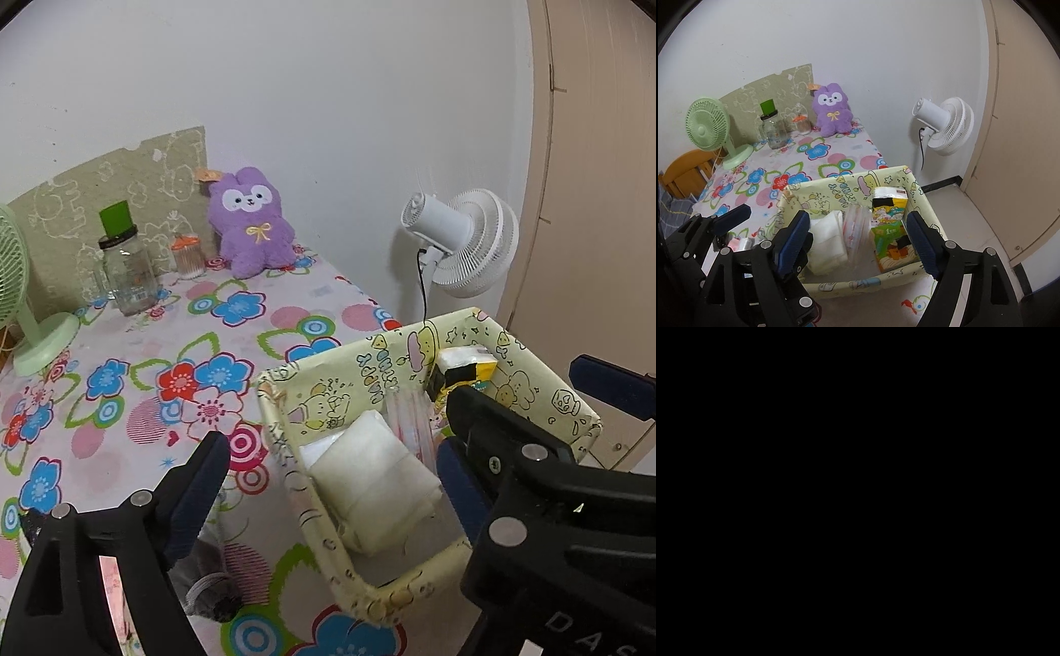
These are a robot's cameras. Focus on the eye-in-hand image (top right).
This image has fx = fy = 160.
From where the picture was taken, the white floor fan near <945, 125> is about 56.9 centimeters away.
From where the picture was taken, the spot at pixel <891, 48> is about 50.3 centimeters away.
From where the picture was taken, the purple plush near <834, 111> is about 52.2 centimeters away.
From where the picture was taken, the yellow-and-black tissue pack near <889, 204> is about 21.6 centimeters away.
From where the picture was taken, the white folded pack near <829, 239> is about 19.4 centimeters away.
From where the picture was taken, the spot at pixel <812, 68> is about 50.8 centimeters away.
